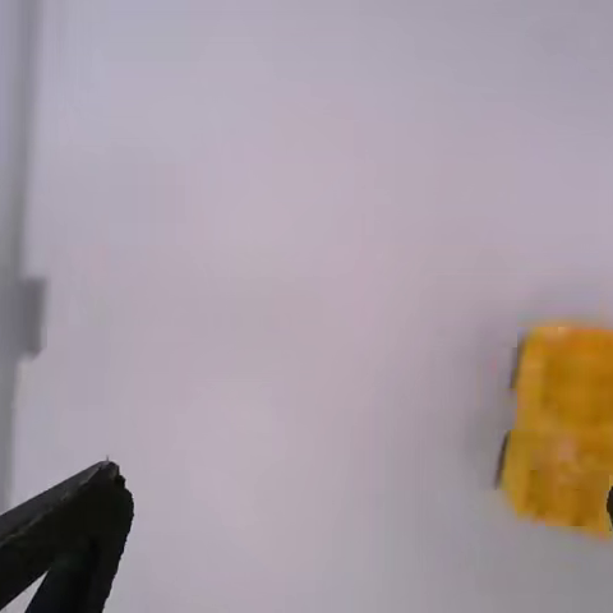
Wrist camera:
Distance from the claw tips to the yellow taxi located at (579, 422) is estimated at 0.160 metres.
